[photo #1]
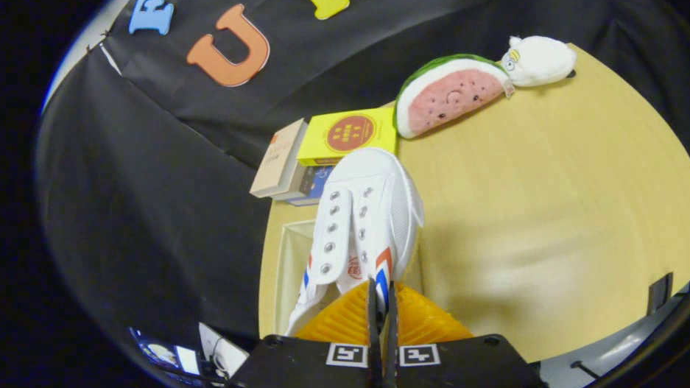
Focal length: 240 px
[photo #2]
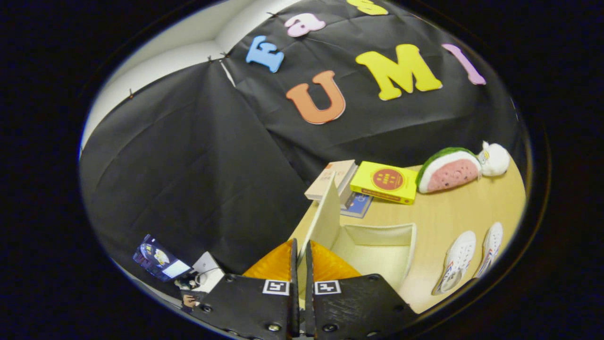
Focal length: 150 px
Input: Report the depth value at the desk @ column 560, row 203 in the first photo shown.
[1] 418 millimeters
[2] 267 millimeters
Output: [2] 267 millimeters
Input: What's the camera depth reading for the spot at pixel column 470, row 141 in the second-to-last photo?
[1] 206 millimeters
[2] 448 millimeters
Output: [2] 448 millimeters
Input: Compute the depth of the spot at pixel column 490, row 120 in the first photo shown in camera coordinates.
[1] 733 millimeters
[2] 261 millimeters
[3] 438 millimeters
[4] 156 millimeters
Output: [3] 438 millimeters
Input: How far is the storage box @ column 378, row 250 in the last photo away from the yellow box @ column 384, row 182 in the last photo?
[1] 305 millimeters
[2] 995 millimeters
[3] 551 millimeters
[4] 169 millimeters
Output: [1] 305 millimeters
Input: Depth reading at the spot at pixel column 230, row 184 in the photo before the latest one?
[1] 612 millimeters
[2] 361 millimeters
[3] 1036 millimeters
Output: [3] 1036 millimeters
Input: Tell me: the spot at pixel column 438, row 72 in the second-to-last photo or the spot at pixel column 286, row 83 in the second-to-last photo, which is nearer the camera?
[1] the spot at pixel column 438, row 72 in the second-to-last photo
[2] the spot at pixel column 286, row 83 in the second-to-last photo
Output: [1] the spot at pixel column 438, row 72 in the second-to-last photo
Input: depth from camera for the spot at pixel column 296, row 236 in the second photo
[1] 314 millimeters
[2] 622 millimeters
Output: [2] 622 millimeters
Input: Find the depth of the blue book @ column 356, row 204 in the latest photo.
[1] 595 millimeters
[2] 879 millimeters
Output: [1] 595 millimeters
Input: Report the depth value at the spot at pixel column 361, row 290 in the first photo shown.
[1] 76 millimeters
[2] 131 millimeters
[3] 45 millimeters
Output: [2] 131 millimeters
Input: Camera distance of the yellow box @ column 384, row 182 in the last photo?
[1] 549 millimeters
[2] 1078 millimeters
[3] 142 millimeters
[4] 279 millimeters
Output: [1] 549 millimeters
